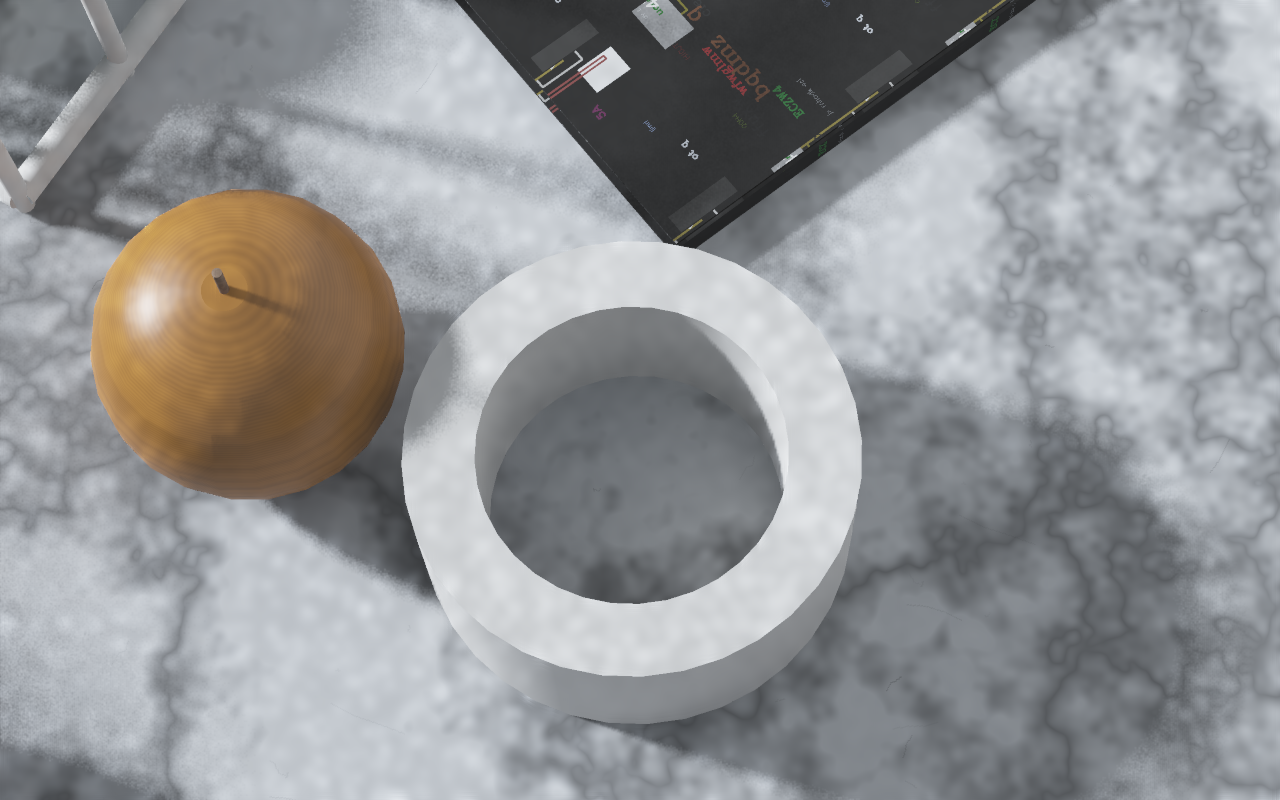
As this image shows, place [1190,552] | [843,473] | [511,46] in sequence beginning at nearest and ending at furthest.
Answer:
[843,473] → [1190,552] → [511,46]

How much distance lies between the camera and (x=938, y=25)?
2.364 ft

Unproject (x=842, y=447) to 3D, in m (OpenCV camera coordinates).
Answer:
(0.049, 0.011, 0.638)

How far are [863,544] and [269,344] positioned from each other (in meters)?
0.16

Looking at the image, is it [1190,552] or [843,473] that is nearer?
[843,473]

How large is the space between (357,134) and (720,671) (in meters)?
0.19

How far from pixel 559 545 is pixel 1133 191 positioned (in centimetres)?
18.2

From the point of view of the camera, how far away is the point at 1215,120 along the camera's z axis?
0.72 m

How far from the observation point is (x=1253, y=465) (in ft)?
2.25

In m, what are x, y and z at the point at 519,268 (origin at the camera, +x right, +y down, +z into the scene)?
(-0.032, -0.035, 0.709)

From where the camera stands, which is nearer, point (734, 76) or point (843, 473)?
point (843, 473)

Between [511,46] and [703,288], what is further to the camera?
[511,46]

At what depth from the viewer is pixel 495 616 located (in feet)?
2.05

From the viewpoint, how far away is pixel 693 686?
2.090 ft

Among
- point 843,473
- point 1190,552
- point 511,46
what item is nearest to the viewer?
point 843,473

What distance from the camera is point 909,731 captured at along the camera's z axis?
66.3 centimetres

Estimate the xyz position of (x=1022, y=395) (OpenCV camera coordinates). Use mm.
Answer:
(100, -1, 693)

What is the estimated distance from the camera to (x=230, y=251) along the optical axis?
2.085 feet

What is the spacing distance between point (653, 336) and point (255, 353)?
0.10m

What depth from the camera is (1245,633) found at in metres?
0.67

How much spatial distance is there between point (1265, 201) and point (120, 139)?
0.31m

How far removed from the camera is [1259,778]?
25.84 inches

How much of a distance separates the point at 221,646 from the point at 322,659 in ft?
0.09
